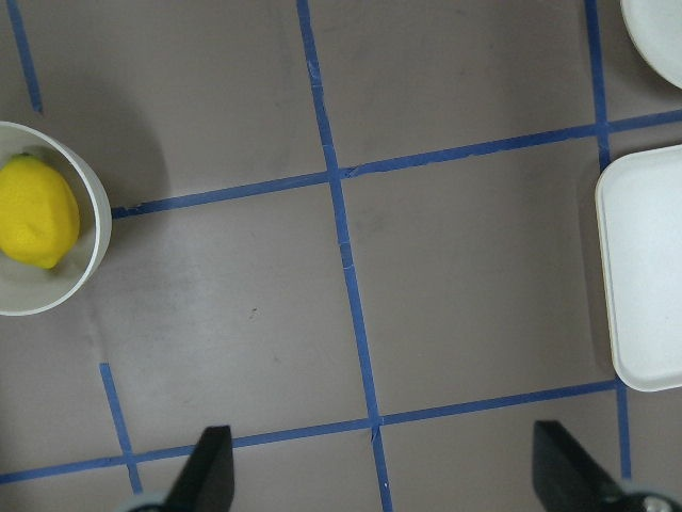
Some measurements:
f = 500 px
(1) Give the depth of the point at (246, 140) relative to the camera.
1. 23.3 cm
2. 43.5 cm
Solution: 2
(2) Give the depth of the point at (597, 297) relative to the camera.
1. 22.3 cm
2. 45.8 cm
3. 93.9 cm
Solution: 2
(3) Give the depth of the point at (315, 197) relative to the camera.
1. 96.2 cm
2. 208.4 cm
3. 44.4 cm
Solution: 3
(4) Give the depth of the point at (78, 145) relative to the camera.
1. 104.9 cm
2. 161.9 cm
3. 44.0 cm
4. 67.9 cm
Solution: 3
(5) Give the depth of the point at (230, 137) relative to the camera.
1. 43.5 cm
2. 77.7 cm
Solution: 1
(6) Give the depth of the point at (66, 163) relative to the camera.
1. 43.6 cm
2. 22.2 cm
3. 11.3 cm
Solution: 1
